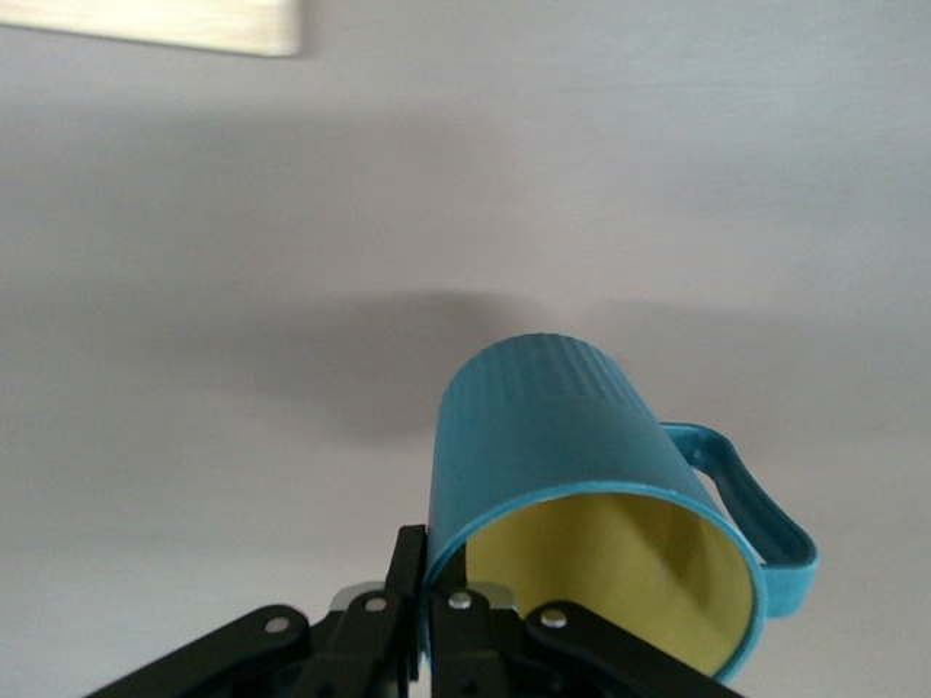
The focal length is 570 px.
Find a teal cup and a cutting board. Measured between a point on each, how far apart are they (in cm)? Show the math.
Teal cup: at (560, 527), depth ≈ 20.5 cm
Cutting board: at (264, 28), depth ≈ 22.2 cm
Difference across the image ≈ 22.4 cm
Depth difference = 22.2 - 20.5 = 1.7 cm
Straight-line distance = sqrt(difference across the image^2 + depth difference^2) = sqrt(22.4^2 + 1.7^2) = 22.5 cm
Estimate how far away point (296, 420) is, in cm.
30.8
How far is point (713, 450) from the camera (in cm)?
20.4
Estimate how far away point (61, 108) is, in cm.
24.4
